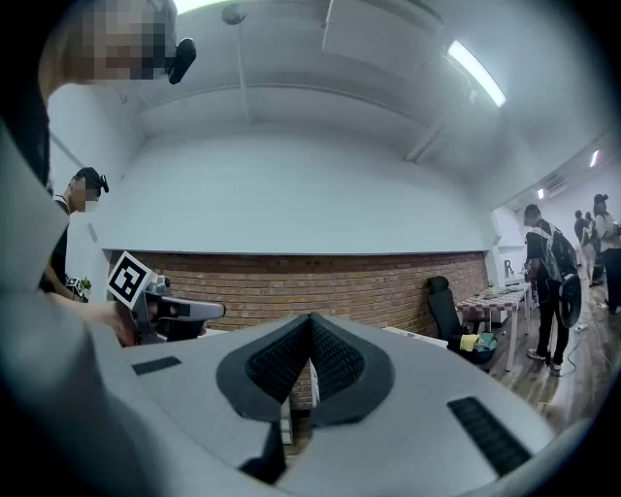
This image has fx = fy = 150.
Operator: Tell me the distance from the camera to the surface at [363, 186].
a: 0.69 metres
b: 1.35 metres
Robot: b
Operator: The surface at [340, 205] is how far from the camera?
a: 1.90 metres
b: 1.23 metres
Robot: b
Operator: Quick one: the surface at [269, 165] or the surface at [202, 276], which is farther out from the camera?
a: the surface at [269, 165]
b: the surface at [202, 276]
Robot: a
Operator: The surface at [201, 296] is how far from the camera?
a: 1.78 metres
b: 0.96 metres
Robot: b
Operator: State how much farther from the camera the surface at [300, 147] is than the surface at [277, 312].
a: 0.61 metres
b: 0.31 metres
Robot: b
